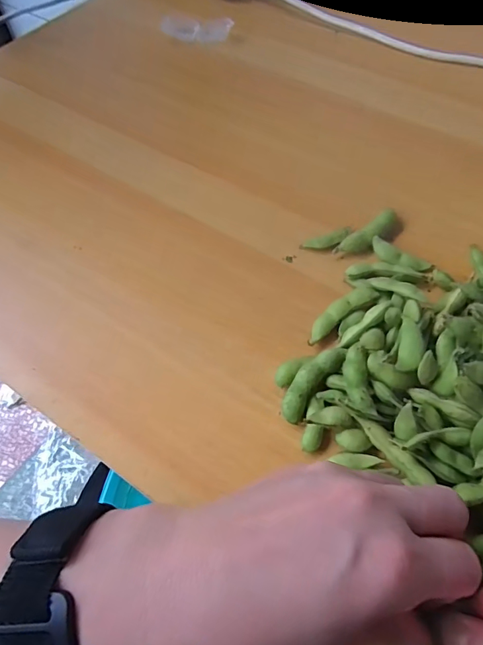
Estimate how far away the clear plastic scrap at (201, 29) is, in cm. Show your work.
Opposite edges: (160, 29), (230, 31)
Real span: about 7.6 cm
Apparent span = sqrt((230 - 160)^2 + (31 - 29)^2) = 70 px
Focal length: about 440 px
Depth = focal length * real span / apparent span = 440 * 7.6 / 70 = 47.8 cm
